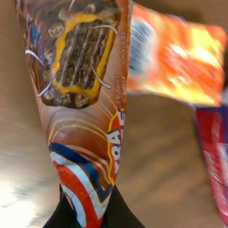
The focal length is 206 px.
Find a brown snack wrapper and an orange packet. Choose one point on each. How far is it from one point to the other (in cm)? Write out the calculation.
Brown snack wrapper: pixel (82, 95), depth ≈ 6.7 cm
Orange packet: pixel (180, 57), depth ≈ 13.0 cm
Gap in the image plane ≈ 6.8 cm
Depth gap = 13.0 - 6.7 = 6.3 cm
Distance = √(gap in the image plane² + depth gap²) = √(6.8² + 6.3²) = 9.3 cm
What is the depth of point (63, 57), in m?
0.068
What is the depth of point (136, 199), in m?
0.165
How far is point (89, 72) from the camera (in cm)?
6.7
